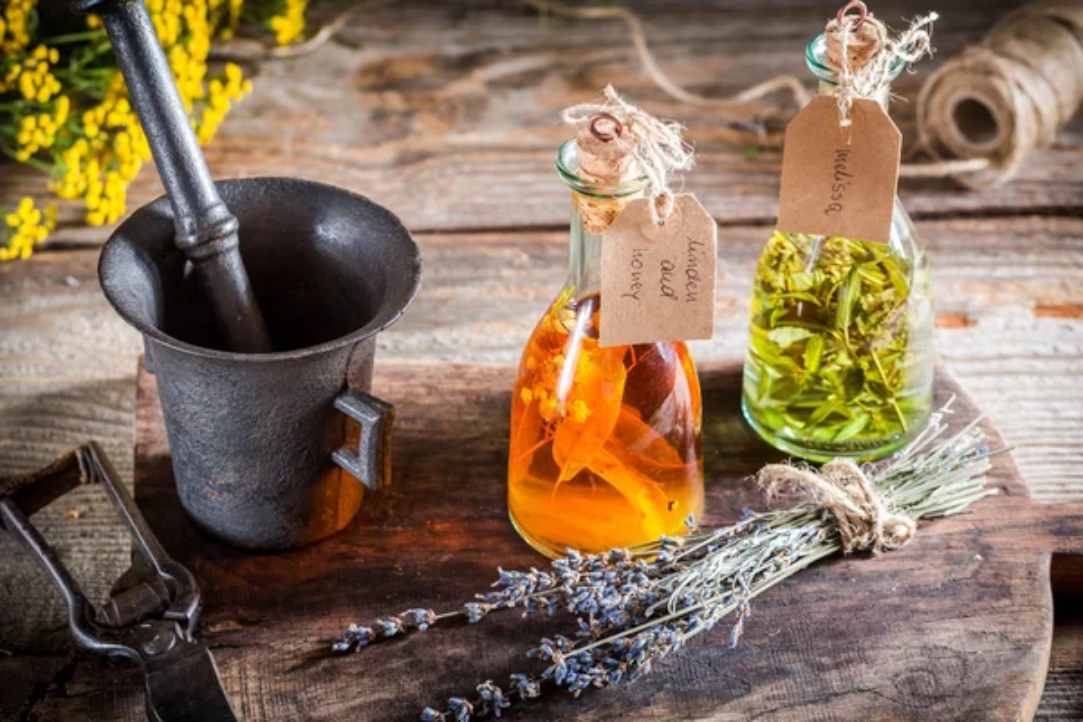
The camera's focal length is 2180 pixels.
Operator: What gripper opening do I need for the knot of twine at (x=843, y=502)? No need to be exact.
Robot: About 34 mm, judging by the image.
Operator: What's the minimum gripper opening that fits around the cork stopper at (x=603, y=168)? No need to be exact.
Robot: Something like 23 mm.
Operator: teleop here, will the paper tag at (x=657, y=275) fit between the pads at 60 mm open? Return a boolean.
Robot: True
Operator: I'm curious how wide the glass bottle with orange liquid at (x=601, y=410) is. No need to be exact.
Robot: About 78 mm across.
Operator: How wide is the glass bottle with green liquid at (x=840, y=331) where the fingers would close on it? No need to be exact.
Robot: Approximately 77 mm.
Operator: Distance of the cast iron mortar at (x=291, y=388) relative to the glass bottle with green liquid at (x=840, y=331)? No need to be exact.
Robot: The distance is about 238 mm.
